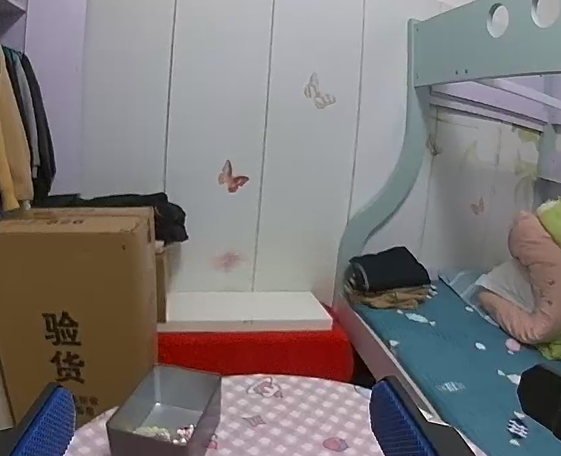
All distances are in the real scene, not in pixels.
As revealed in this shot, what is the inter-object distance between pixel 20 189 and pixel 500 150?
83.30 inches

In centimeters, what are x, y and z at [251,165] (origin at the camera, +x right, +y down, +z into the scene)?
(-11.5, -25.7, 173.4)

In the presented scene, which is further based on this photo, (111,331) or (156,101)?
(156,101)

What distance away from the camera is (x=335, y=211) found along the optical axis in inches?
72.83

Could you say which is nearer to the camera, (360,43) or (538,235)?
(538,235)

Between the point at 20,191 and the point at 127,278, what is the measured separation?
1.633 feet

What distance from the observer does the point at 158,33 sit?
1.533m

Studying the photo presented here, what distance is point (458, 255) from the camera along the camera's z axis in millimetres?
2021

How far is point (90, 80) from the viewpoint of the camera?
1.509 m

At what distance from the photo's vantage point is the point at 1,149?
102.0cm

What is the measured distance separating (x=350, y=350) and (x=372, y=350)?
142 millimetres

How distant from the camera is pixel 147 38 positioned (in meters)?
1.528

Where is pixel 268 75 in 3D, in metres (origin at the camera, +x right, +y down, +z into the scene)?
(-0.036, -0.629, 1.667)

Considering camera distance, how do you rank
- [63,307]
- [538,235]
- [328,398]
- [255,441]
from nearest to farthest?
[255,441], [328,398], [63,307], [538,235]

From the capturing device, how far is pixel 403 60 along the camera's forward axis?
1766 mm

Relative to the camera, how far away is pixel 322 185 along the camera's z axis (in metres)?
1.814

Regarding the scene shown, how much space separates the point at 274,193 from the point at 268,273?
35.2 centimetres

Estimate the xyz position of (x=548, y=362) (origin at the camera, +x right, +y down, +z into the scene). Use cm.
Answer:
(101.2, 44.9, 127.6)

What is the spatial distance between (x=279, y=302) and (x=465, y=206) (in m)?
1.052

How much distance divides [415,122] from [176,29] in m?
1.091

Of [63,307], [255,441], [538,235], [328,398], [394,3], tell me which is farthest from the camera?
[394,3]

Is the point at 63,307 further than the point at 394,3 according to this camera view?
No

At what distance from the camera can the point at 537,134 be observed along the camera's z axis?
1.980 m
